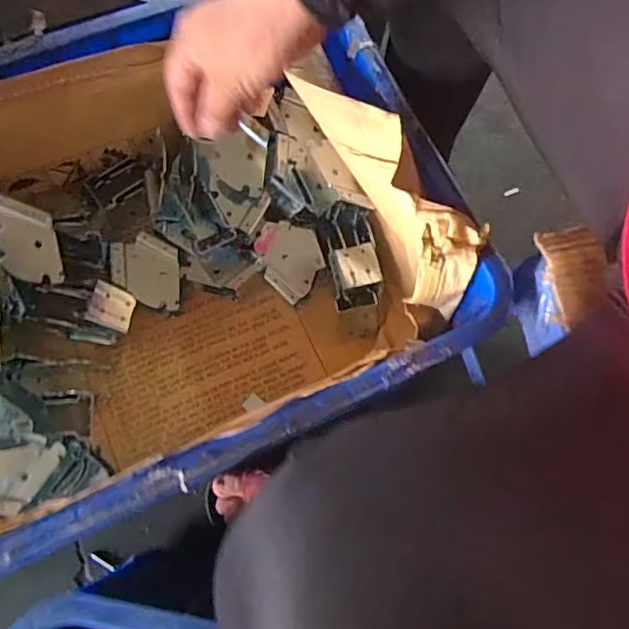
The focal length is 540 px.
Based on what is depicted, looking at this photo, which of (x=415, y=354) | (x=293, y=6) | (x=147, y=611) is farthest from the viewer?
(x=415, y=354)

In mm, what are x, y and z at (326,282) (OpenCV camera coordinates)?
(15, -41, 696)

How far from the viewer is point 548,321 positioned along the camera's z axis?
45.5 cm

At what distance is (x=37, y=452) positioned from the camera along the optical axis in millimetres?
558

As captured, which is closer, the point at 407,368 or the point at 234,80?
the point at 234,80

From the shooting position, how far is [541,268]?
1.533ft

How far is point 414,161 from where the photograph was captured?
0.47 meters

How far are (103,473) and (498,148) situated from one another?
2.264ft

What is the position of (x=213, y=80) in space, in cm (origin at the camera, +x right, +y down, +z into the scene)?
(-6.4, -14.9, 34.3)

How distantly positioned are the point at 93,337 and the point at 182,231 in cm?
16.9

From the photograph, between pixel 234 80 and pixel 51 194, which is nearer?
pixel 234 80

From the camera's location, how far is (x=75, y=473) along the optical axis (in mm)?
596

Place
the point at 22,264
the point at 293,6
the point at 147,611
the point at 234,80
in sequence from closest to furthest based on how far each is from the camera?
the point at 293,6 → the point at 234,80 → the point at 147,611 → the point at 22,264

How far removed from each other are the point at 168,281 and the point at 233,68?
36.6 centimetres

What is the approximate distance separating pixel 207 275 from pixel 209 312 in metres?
0.05

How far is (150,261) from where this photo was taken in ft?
2.15

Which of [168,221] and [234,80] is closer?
[234,80]

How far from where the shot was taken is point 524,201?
30.51 inches

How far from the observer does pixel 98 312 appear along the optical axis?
0.63 m

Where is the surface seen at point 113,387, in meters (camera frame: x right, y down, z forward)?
(-0.244, 0.089, 0.654)

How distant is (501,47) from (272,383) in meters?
0.44

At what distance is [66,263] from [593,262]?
55.1 cm

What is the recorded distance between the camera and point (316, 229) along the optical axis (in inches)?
26.54
